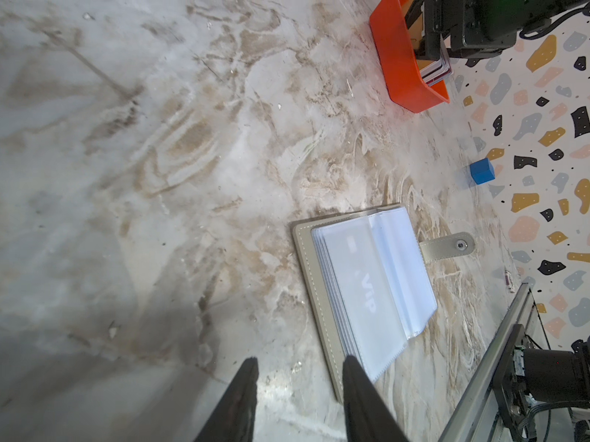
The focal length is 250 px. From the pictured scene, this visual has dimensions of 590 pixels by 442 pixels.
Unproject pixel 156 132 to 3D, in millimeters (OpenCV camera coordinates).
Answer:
(-65, -39, 120)

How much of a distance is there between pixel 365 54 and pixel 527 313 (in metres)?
0.56

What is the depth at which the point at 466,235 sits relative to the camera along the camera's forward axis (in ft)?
0.77

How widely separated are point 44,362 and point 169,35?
0.486ft

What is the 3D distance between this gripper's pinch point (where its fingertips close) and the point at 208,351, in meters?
0.04

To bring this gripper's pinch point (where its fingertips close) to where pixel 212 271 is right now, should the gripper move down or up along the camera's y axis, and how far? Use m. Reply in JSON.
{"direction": "up", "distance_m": 0.032}

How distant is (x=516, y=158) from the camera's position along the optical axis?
579 mm

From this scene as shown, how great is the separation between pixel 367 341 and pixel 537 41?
0.76 meters

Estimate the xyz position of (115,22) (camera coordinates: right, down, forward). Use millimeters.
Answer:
(-84, -87, 123)

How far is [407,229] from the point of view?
232 millimetres

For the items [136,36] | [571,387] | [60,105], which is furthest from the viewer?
[571,387]

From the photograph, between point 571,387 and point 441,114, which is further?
point 441,114

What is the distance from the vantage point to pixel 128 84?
118 millimetres

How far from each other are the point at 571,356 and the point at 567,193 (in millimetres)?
385

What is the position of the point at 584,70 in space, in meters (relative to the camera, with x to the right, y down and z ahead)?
(0.579, -0.282, 0.501)

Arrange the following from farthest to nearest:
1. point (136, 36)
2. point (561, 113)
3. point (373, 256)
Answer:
point (561, 113) > point (373, 256) > point (136, 36)

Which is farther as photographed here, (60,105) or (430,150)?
(430,150)

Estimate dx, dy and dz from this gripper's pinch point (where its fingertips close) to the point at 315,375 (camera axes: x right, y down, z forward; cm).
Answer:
(1.1, 2.8, 4.7)

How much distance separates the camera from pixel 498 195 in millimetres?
605

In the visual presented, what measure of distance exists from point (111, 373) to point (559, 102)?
816 mm

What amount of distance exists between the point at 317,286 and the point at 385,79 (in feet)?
0.92

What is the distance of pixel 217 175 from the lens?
0.13 m

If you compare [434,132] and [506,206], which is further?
[506,206]

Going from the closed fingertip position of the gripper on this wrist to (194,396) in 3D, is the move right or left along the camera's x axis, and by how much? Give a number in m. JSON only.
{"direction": "left", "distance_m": 0.042}

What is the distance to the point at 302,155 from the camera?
182 millimetres

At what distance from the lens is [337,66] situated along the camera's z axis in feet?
0.82

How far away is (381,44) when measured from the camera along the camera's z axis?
0.32 m
